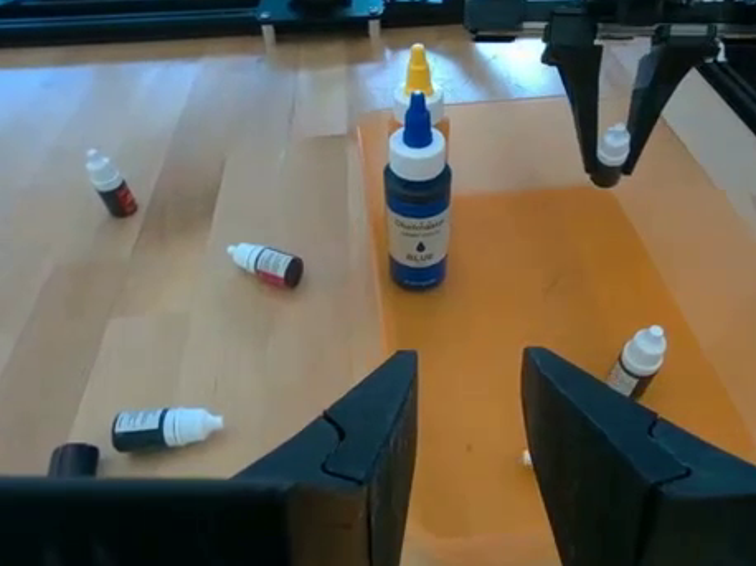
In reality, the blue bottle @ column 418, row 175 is 3.2 cm wide.
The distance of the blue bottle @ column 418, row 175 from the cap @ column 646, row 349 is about 13.2 cm.
